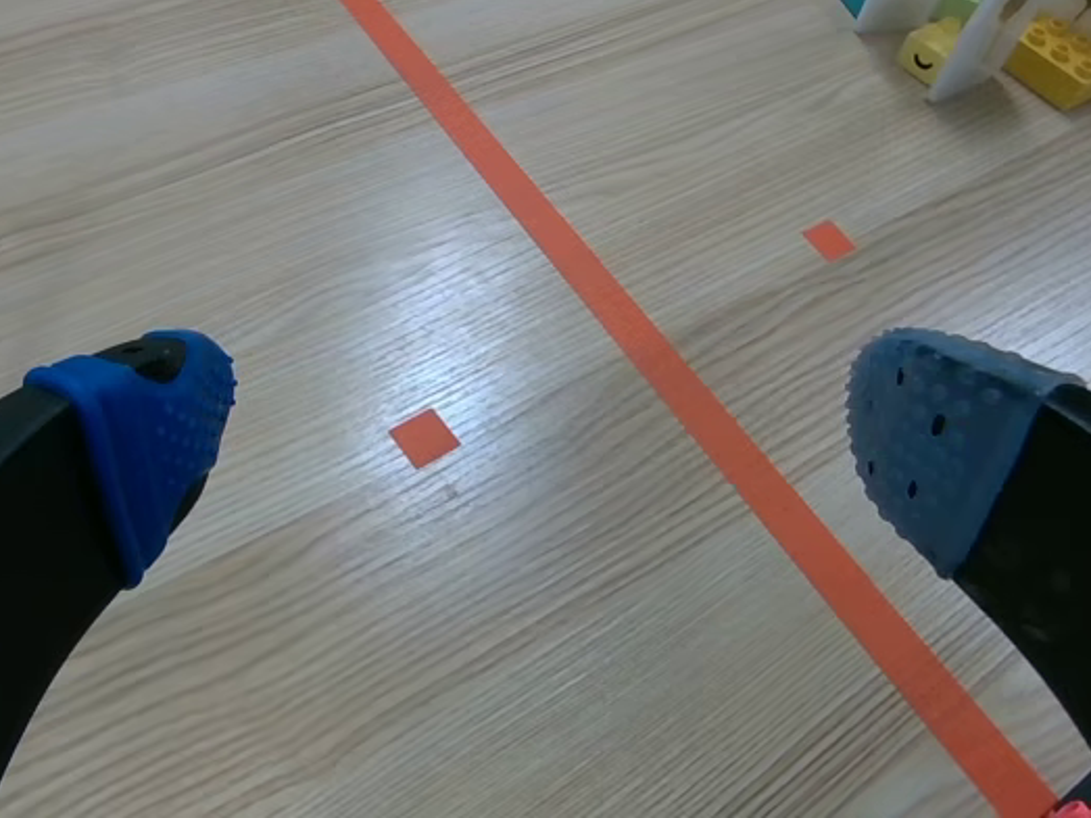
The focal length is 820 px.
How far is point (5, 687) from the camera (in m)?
0.076
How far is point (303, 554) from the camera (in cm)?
28.2
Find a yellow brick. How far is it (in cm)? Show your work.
Pixel: (1064, 55)
Edges: (1040, 97), (1081, 36)
Apparent size = √((1081 - 1040)² + (97 - 36)²) = 73 px
Physical size ≈ 3.7 cm
Depth = focal length · physical size / apparent size = 820 · 3.7 / 73 = 41.6 cm
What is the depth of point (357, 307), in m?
0.340
